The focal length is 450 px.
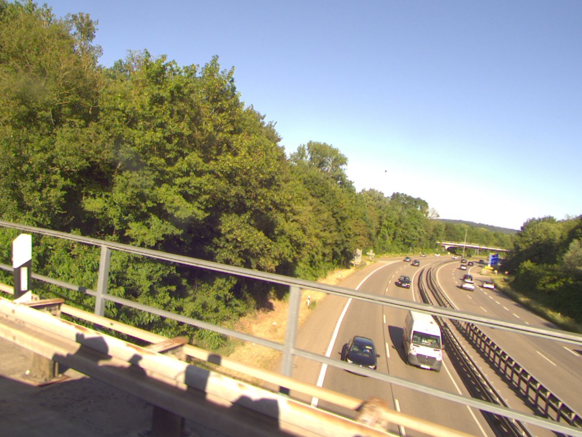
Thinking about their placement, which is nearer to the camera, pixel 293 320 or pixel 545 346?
pixel 293 320

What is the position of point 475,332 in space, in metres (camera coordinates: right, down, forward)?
(15.06, 9.07, 39.77)

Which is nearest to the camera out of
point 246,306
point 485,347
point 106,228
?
point 106,228

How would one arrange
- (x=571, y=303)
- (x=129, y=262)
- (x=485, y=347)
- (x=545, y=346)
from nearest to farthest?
(x=129, y=262) → (x=485, y=347) → (x=545, y=346) → (x=571, y=303)

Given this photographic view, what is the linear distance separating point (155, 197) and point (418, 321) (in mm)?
20900

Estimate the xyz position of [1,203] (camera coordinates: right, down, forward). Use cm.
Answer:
(-1112, -54, 1622)

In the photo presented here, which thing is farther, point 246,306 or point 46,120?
point 246,306

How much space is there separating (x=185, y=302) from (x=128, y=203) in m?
9.15

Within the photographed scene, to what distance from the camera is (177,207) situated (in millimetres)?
17926

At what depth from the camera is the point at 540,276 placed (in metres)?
86.1

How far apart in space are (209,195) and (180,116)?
4126 millimetres

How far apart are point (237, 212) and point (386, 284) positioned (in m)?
48.7

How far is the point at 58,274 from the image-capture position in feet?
48.2

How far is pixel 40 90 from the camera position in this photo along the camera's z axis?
17354mm

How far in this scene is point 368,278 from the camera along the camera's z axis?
78.7 metres

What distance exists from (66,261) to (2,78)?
718 centimetres

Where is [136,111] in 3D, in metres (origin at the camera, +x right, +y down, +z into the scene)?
(-7.14, -4.75, 20.26)

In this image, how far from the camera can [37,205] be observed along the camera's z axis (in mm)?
14303

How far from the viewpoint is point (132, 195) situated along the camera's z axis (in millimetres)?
17002

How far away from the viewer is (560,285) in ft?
269

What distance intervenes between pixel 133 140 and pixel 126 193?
221 centimetres

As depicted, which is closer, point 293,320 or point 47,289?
point 47,289

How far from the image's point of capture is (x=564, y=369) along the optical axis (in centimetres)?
3525
